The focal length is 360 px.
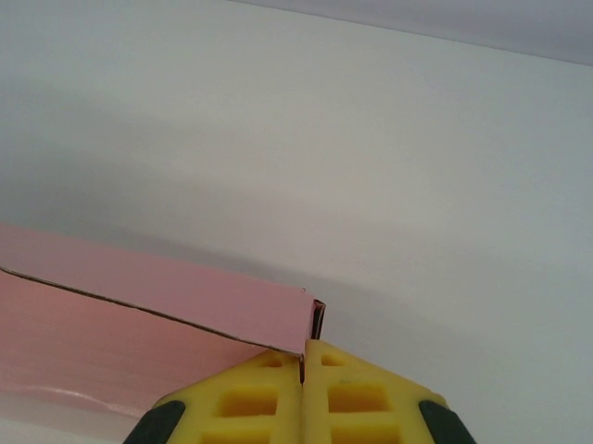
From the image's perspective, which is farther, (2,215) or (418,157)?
(418,157)

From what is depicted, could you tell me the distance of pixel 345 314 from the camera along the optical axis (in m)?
0.215

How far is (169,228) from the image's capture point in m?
0.247

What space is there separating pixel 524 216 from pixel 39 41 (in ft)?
1.698

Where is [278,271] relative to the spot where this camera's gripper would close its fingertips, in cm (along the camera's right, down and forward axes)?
(-1.4, -0.4, 13.7)

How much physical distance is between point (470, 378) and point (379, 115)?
0.242 m

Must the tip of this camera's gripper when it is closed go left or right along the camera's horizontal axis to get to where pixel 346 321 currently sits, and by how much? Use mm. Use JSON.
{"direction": "right", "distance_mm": 28}

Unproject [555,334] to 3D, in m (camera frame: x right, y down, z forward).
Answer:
(0.154, 0.067, 0.214)

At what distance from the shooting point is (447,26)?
0.484 meters

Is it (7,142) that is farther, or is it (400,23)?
(400,23)

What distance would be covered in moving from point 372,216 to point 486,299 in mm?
92

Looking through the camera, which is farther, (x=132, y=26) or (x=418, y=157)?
(x=132, y=26)

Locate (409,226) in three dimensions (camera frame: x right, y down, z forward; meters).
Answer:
(0.080, 0.003, 0.261)

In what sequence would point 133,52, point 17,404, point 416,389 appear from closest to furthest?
1. point 416,389
2. point 17,404
3. point 133,52

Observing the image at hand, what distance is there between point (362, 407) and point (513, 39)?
564 millimetres

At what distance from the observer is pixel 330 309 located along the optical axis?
0.709 ft

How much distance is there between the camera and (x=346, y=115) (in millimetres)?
343

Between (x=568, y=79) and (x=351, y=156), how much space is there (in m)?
0.306

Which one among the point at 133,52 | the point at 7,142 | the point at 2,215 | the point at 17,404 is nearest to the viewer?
the point at 17,404

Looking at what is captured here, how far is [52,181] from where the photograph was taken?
269 mm

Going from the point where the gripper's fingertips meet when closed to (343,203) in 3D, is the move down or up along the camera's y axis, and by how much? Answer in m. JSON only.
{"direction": "up", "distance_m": 0.049}

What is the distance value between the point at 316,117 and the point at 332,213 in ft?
0.383

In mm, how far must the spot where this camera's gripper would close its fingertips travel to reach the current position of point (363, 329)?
125

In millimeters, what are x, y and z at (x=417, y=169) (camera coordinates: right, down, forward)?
(99, -43, 300)

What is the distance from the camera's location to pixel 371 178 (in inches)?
11.40

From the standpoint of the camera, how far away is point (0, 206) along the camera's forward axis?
252 mm

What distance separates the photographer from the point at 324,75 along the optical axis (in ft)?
1.267
